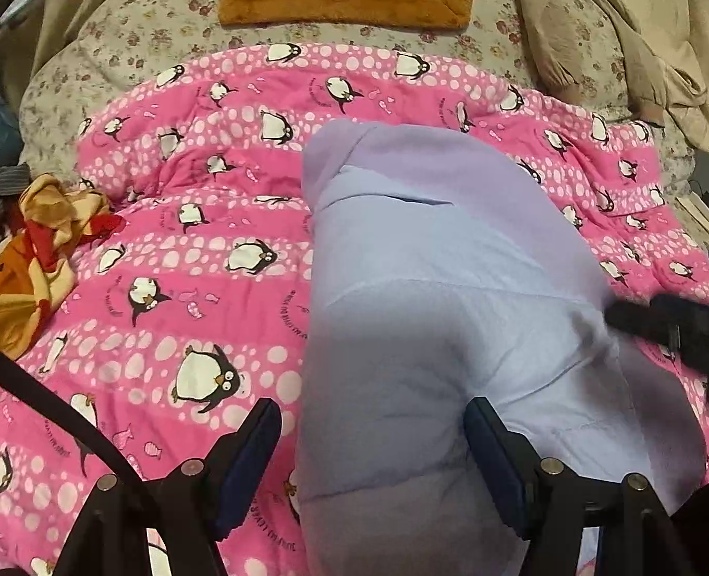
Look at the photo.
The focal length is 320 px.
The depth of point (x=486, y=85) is 360 mm.
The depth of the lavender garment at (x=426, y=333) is 120 mm.
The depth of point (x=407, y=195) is 187 mm.
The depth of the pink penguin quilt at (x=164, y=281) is 263 mm.
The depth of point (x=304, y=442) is 110 mm.
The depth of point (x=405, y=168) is 206 mm.
